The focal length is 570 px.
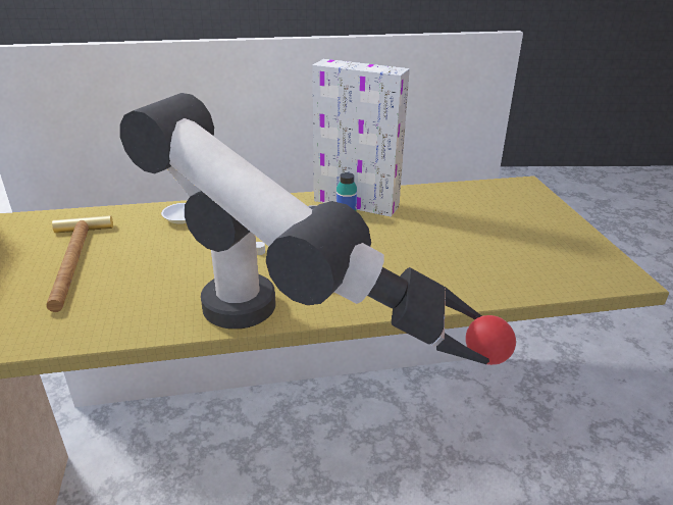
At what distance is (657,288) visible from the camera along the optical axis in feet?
3.327

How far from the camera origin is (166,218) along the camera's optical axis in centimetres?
117.3

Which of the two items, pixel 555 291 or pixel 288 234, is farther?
pixel 555 291

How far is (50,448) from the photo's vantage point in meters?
1.506

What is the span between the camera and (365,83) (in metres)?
1.108

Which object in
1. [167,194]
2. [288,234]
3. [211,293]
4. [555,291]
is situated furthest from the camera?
[167,194]

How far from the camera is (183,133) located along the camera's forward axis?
0.789 m

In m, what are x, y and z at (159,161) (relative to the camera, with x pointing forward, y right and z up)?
(0.809, -0.249, 0.128)

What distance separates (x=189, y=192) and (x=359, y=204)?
0.491 metres

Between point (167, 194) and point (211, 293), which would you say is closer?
point (211, 293)

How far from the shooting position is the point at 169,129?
0.789 m

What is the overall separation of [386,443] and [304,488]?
0.282 metres

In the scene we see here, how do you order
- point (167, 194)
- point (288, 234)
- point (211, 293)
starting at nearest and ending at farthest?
point (288, 234), point (211, 293), point (167, 194)

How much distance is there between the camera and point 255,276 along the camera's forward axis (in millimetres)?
905

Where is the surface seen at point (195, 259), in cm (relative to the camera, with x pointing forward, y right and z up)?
(107.7, -26.5, -1.3)

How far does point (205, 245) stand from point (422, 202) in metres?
0.599

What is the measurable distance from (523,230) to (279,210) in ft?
2.199

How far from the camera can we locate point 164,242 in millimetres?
1130

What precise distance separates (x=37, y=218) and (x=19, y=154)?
263mm

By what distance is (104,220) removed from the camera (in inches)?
45.55

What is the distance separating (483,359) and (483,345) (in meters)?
0.017

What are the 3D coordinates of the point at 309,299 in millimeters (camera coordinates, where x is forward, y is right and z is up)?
(673, -32, -55)
